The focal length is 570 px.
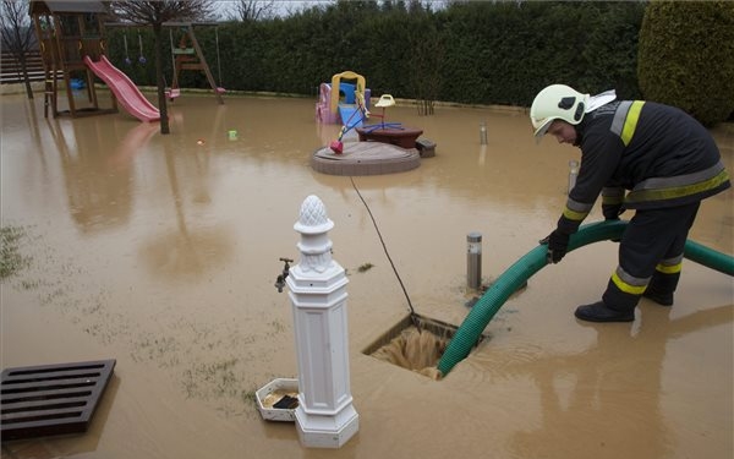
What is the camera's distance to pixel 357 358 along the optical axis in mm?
3576

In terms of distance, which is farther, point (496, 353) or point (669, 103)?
point (669, 103)

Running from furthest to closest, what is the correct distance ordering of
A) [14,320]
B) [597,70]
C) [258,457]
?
[597,70]
[14,320]
[258,457]

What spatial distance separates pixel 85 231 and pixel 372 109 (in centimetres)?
1083

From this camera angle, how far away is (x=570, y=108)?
11.6 feet

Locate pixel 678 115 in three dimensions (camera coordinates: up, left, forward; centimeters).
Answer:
(70, -193, 354)

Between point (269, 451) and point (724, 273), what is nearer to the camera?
point (269, 451)

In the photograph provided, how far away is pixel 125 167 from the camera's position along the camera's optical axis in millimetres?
9375

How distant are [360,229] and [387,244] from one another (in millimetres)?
529

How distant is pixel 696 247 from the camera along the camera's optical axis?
4129mm

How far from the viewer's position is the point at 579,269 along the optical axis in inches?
187

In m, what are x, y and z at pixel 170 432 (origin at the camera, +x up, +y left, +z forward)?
(-1.05, 1.02, 2.96)

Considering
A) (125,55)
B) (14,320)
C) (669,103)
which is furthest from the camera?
(125,55)

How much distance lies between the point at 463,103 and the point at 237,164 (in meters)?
8.08

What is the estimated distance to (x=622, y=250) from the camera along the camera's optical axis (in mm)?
3750

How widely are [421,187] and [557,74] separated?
7.73 m

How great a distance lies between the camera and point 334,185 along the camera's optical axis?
25.5 ft

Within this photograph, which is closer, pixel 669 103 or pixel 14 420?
pixel 14 420

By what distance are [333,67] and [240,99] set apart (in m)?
3.61

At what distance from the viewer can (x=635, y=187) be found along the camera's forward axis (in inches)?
144

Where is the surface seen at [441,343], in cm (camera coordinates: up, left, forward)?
(-77, -50, 388)

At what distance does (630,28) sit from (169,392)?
485 inches

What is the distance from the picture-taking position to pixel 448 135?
1146cm
